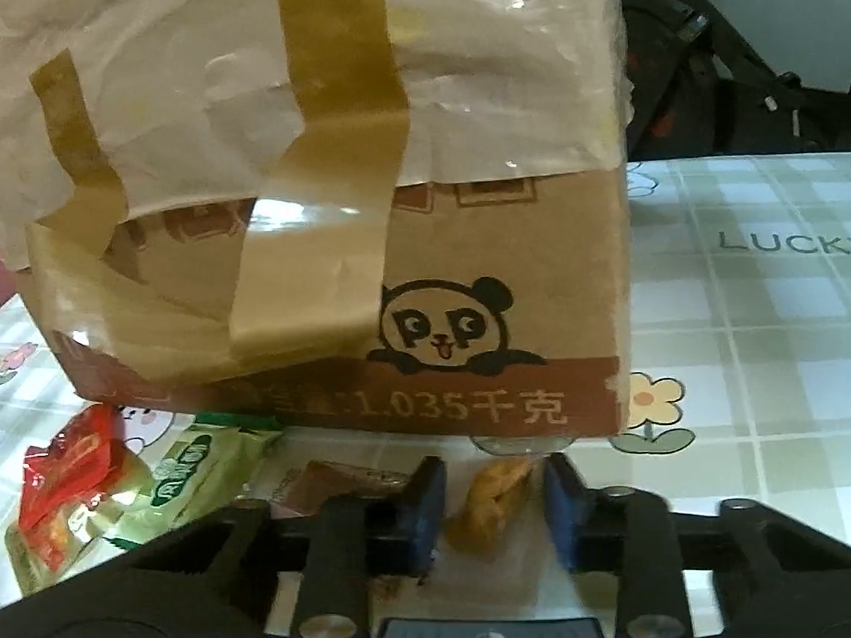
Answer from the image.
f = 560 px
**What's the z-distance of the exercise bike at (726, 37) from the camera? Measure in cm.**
That's 94.0 cm.

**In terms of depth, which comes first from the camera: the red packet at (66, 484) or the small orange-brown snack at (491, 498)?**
The small orange-brown snack is closest.

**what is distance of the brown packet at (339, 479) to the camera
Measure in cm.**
Estimated at 18.1 cm.

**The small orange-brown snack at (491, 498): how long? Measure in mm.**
It's about 33 mm long.

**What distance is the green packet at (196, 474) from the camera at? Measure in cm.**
It's roughly 17.3 cm from the lens.

